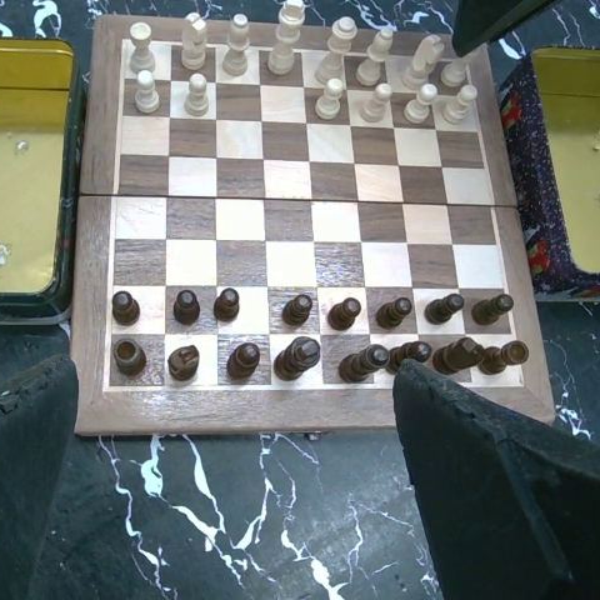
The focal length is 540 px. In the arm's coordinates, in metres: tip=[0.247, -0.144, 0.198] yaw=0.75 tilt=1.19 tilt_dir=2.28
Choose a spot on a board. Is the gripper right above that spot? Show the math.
Board: at (265, 200)
Spot straight below the gripper: (204, 425)
Error right in the image ~ 0.035 m
Error up in the image ~ 0.141 m
Image right, in the arm's axes = (cos(yaw), sin(yaw)) = (cos(0.75), sin(0.75)) = (0.732, 0.682)
Image up, in the arm's axes = (-sin(yaw), cos(yaw)) = (-0.682, 0.732)
Move = error right * image right + error up * image up = 0.035 * (0.732, 0.682) + 0.141 * (-0.682, 0.732) = (-0.071, 0.127) m
Goal = tip + move = (0.247, -0.144) + (-0.071, 0.127) = (0.176, -0.017) m
Distance to move = sqrt((-0.071)**2 + 0.127**2) = 0.145 m
Lined up (within 0.02 m)? 0.145 >= 0.02, so no
